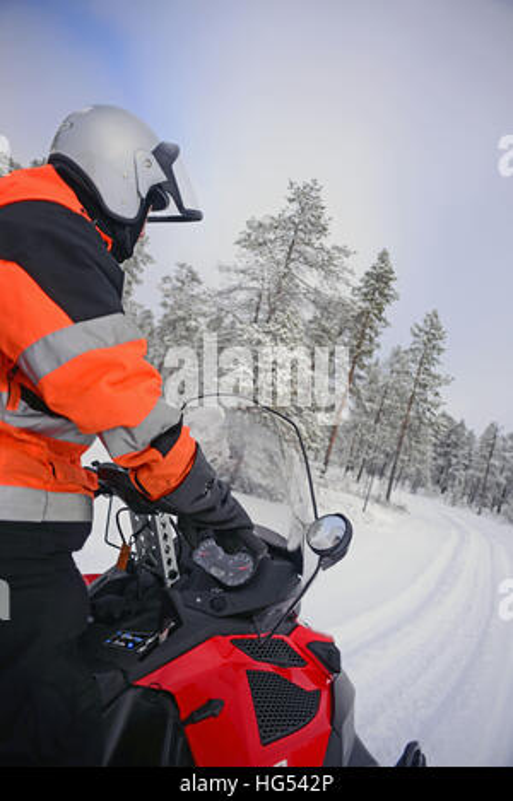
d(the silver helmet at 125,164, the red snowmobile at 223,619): 1117 millimeters.
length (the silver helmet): 399 millimeters.
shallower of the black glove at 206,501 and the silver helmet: The black glove.
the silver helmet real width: 215 millimeters.
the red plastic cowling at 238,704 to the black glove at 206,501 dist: 496 millimeters.
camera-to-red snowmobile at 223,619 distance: 1167 millimeters.
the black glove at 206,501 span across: 118 millimeters.
